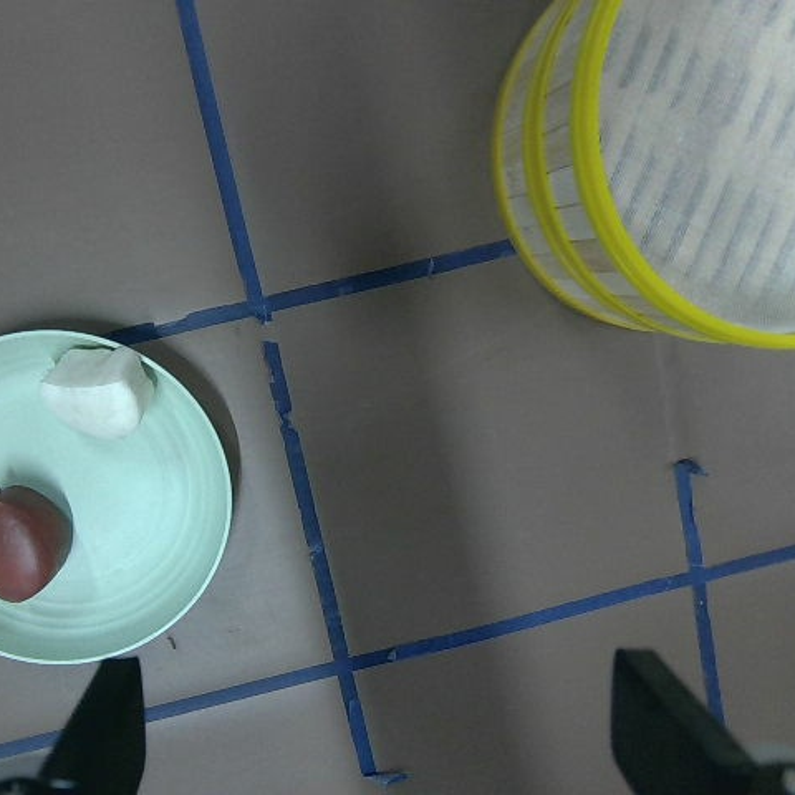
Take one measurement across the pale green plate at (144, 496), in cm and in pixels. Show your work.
Real size ≈ 19.9 cm
Edges: (54, 332), (54, 661)
Size in pixels = 661 − 332 = 329 px
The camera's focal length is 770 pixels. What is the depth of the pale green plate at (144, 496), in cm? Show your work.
Depth = focal length × real size / size in pixels = 770 × 19.9 / 329 = 46.6 cm
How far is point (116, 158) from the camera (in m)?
0.44
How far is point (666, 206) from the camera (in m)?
0.38
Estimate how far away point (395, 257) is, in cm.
45.9
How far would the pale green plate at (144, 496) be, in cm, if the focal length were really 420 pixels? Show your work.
Depth = focal length × real size / size in pixels = 420 × 19.9 / 329 = 25.4 cm
